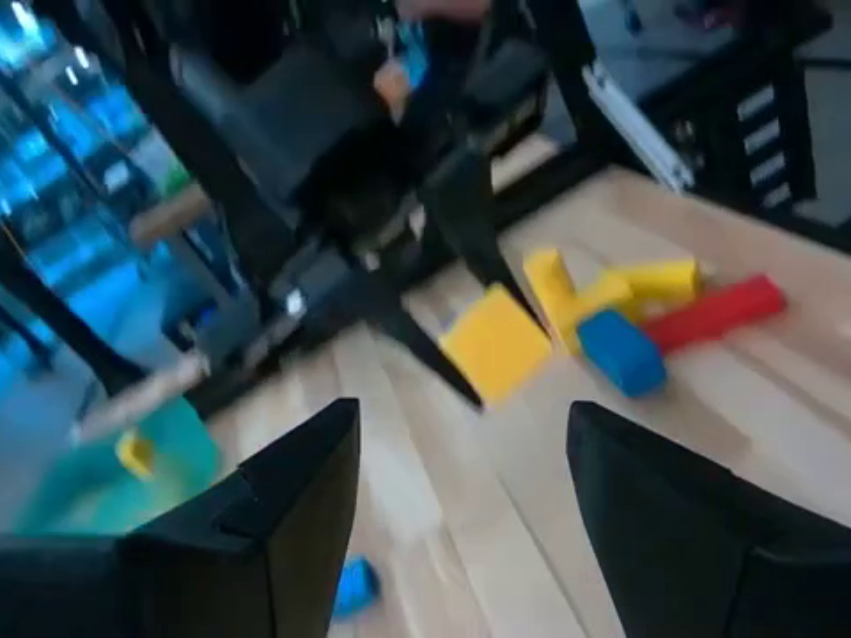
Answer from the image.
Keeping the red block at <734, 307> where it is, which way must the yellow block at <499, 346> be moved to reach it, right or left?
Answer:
right
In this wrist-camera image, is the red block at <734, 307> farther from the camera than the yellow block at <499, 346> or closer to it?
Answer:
farther
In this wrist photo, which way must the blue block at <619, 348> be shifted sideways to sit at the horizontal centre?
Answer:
left
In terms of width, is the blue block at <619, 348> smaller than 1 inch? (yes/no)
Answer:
No.
